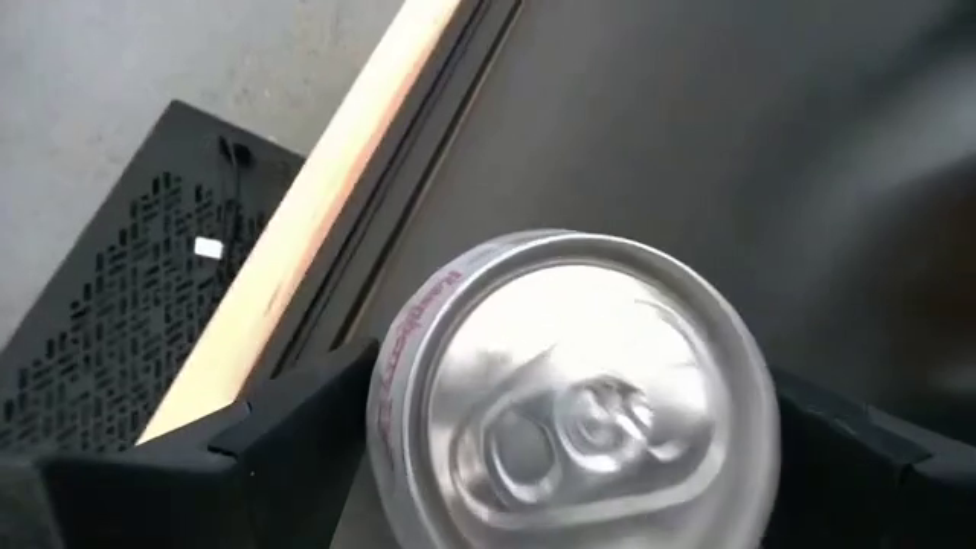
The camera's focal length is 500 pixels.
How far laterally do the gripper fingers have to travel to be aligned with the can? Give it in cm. right by 0.2 centimeters
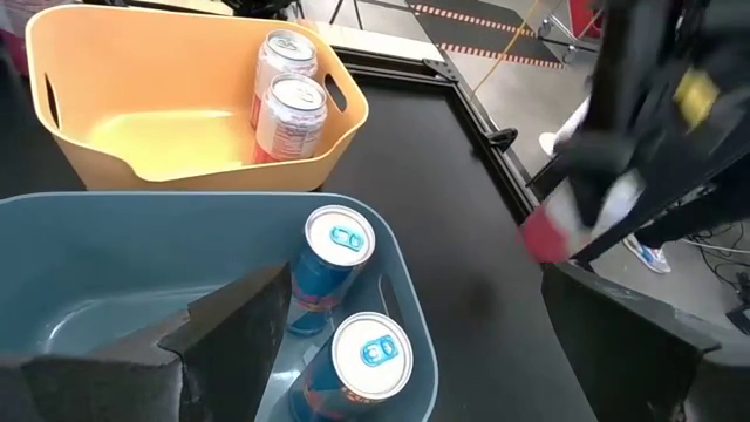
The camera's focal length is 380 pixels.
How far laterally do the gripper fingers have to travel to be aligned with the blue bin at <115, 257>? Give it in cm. left by 21.1 centimeters
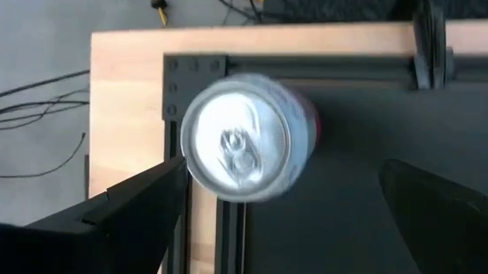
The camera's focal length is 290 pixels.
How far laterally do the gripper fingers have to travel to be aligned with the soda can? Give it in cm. left by 1.4 centimeters
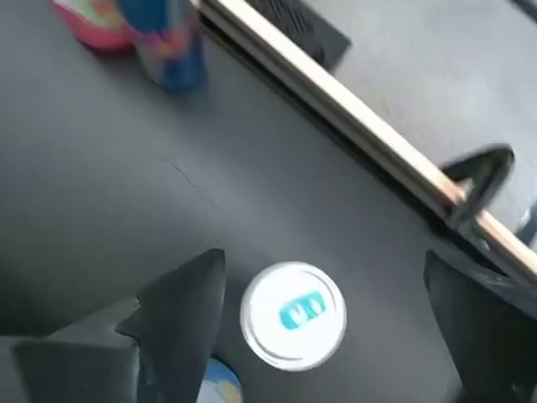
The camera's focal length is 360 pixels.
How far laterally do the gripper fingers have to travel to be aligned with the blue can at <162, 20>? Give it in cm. left by 9.4 centimeters
